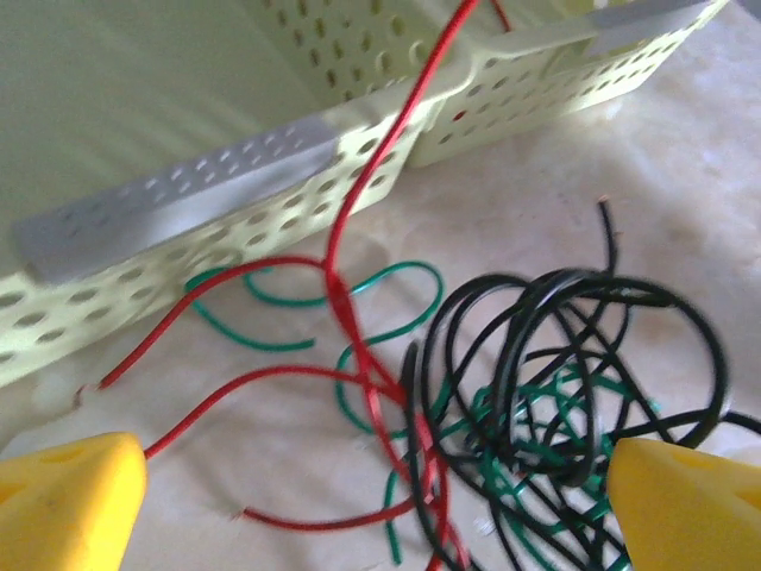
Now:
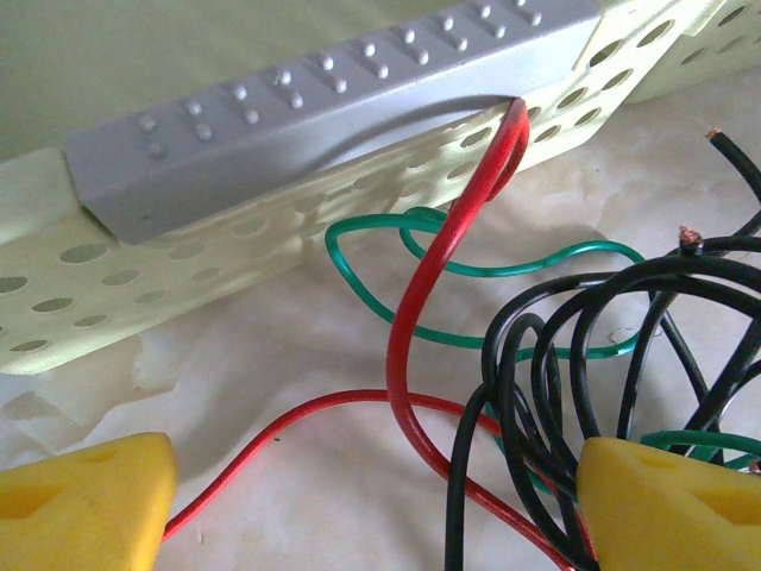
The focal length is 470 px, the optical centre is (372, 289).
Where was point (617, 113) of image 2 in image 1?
[403, 177]
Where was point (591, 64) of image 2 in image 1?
[360, 154]
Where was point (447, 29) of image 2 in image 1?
[245, 151]
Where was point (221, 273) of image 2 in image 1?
[110, 312]
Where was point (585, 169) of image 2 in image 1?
[387, 217]
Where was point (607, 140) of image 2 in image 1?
[400, 196]
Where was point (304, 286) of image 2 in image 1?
[179, 319]
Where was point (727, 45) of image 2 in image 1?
[467, 131]
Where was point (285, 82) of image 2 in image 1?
[149, 186]
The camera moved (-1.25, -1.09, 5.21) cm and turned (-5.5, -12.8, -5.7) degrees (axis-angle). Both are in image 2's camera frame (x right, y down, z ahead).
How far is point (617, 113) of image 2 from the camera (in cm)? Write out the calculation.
Same point in image 1: (403, 177)
Lens distortion: small
Without the rotation = (403, 177) rotated by (5.5, 12.8, 5.7) degrees = (529, 131)
Disparity in x = 529 − 617 = -88 px
Pixels from centre = 529 − 372 = 157 px
Depth = (focal length × move right − pixels from centre × move ahead) / disparity = (470 × (-1.25) − 157 × 5.21) / (-88) = (-587.5 − 817.97) / (-88) = -1405.47 / (-88) = 16.0 cm
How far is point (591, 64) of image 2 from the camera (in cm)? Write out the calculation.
Same point in image 1: (360, 154)
Lens distortion: small
Without the rotation = (360, 154) rotated by (5.5, 12.8, 5.7) degrees = (484, 105)
Disparity in x = 484 − 591 = -107 px
Pixels from centre = 484 − 372 = 112 px
Depth = (focal length × move right − pixels from centre × move ahead) / disparity = (470 × (-1.25) − 112 × 5.21) / (-107) = (-587.5 − 583.52) / (-107) = -1171.02 / (-107) = 10.9 cm
